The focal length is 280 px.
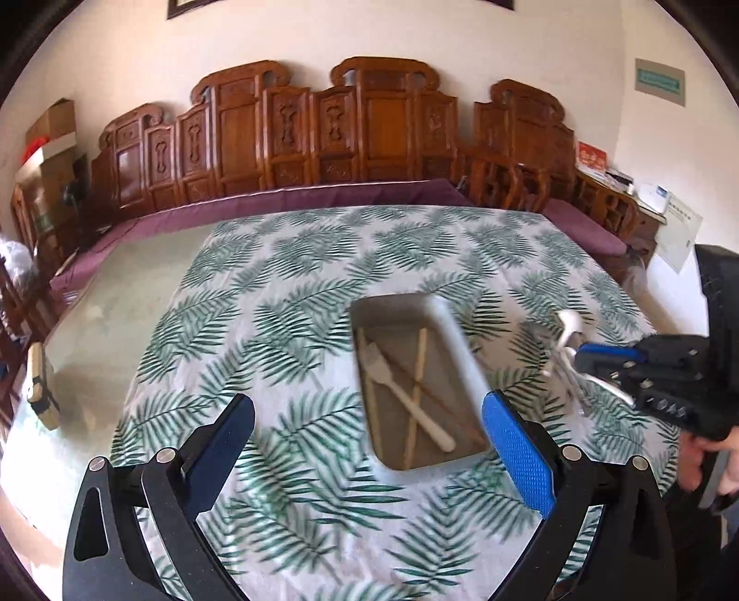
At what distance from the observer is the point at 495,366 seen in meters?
0.33

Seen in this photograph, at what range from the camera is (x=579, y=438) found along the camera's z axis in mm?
244

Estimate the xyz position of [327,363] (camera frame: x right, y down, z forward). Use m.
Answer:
(-0.050, 0.058, 0.335)

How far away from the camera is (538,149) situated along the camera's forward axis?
1166 mm

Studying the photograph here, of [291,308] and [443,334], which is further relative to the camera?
[291,308]

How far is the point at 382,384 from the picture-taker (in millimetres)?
312

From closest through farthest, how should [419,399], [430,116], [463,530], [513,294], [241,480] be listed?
[463,530] → [241,480] → [419,399] → [513,294] → [430,116]

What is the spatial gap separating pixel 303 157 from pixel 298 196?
0.24 meters

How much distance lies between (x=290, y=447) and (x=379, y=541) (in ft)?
0.41

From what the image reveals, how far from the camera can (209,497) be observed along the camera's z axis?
0.07 meters

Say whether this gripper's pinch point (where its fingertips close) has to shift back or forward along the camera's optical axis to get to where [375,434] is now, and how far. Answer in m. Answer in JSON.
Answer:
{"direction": "forward", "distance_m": 0.136}

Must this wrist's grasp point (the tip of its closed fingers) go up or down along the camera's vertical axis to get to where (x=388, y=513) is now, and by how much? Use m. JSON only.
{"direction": "down", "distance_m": 0.141}

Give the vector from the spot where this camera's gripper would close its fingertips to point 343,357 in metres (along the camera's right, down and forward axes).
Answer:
(-0.031, 0.017, 0.211)

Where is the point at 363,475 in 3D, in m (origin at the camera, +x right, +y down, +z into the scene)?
(-0.005, 0.149, 0.236)

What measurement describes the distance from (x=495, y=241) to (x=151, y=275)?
76.9cm

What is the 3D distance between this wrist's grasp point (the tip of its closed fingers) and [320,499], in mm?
164

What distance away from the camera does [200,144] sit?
1.02 meters

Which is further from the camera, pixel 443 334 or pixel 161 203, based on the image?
pixel 161 203

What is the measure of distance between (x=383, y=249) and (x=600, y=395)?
44.8 centimetres

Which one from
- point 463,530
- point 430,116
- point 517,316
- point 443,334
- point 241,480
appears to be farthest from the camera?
point 430,116

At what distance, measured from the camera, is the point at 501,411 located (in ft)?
0.31

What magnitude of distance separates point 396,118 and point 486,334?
117.8 cm

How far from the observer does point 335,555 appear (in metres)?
0.18

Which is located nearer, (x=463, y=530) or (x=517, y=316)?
(x=463, y=530)

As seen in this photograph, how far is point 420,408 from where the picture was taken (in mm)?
289

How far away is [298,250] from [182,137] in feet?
3.91

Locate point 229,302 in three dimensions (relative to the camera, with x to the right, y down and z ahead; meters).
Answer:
(-0.224, -0.020, 0.416)
